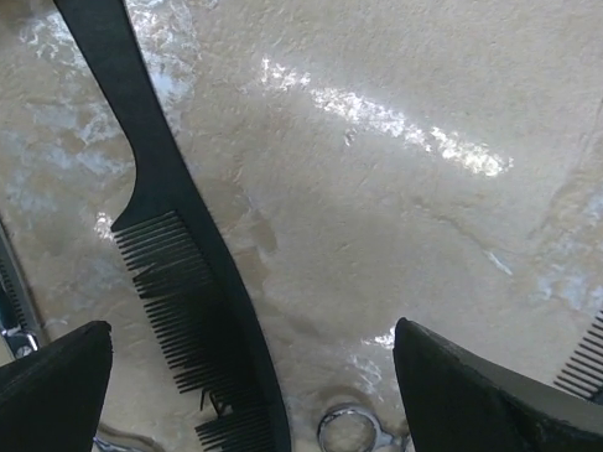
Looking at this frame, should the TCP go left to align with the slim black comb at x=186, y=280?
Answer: Yes
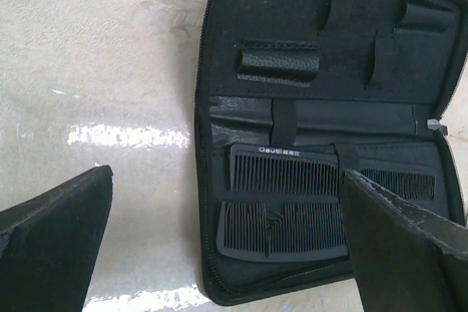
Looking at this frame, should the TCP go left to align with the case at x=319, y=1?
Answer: No
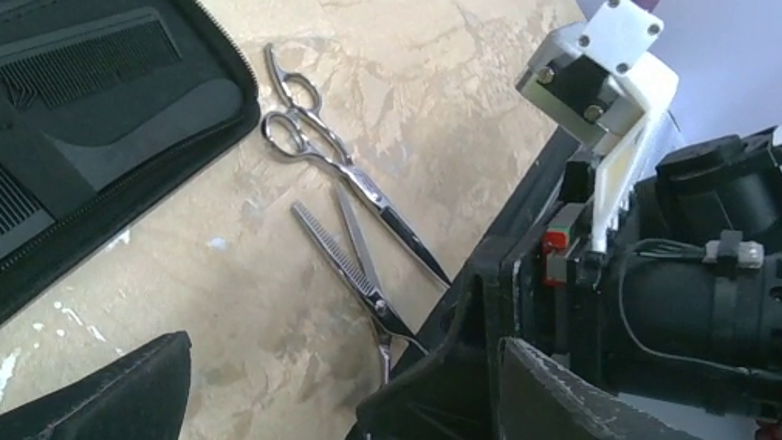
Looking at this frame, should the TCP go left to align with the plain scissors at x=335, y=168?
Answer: Yes
